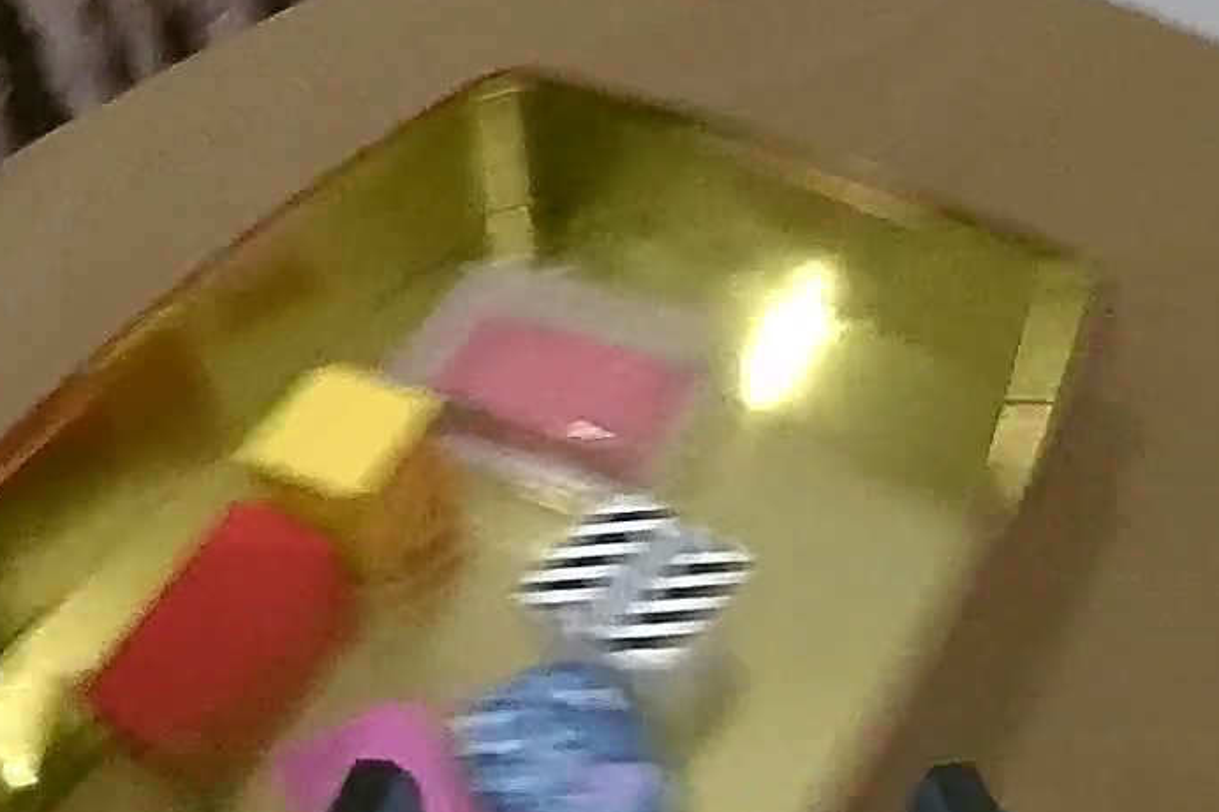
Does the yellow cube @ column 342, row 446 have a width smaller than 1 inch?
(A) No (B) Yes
A
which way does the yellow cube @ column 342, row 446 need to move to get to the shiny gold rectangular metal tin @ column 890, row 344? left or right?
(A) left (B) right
B
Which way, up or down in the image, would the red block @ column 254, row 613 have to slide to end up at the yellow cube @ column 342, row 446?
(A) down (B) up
B
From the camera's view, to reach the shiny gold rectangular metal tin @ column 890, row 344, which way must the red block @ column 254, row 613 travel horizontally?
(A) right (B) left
A
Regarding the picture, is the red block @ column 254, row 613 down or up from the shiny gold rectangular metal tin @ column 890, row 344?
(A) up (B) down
B
